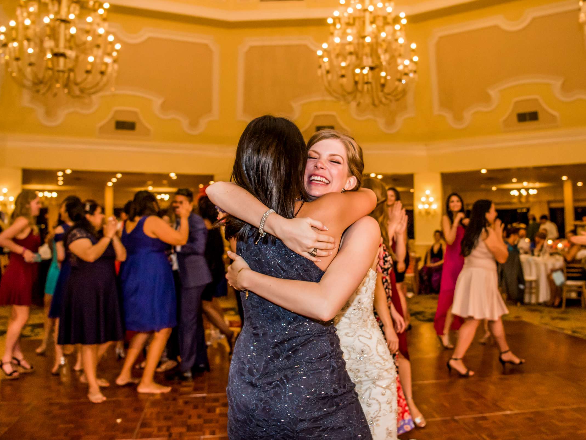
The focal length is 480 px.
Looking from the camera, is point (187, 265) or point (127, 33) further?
point (127, 33)

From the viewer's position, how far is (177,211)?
423cm

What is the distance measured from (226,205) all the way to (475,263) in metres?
3.55

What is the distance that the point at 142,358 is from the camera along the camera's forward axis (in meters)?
4.92

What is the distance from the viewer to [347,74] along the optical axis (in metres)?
11.2

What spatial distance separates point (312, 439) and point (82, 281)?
9.50 ft

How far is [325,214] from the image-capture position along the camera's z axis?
1.21 meters

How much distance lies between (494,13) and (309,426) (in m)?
11.2

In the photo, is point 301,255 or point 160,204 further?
point 160,204

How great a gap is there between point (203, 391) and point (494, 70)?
9.53 metres

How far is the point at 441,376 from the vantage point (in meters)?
4.06

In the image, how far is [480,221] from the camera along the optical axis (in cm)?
418

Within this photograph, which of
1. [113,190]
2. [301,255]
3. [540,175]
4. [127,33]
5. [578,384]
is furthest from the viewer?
[113,190]

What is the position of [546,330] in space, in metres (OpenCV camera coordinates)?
(3.13, 1.37, 5.87)

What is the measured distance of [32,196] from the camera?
4.51 meters

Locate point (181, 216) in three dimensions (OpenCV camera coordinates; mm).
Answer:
(-922, -26, 4002)

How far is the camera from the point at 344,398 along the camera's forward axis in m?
1.16

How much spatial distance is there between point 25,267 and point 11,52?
4781mm

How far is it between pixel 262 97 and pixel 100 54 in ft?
11.6

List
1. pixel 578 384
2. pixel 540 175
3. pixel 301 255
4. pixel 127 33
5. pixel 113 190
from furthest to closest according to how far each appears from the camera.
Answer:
pixel 113 190 > pixel 540 175 > pixel 127 33 > pixel 578 384 > pixel 301 255

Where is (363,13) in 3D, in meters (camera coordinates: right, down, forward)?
(1.16, -3.40, 7.90)

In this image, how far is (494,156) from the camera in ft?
35.8
